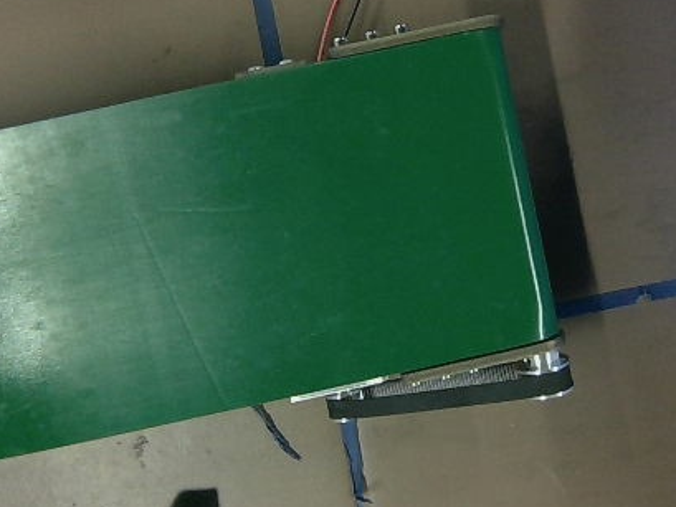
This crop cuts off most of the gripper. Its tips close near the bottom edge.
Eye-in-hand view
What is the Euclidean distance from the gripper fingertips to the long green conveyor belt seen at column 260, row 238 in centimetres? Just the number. 21.5
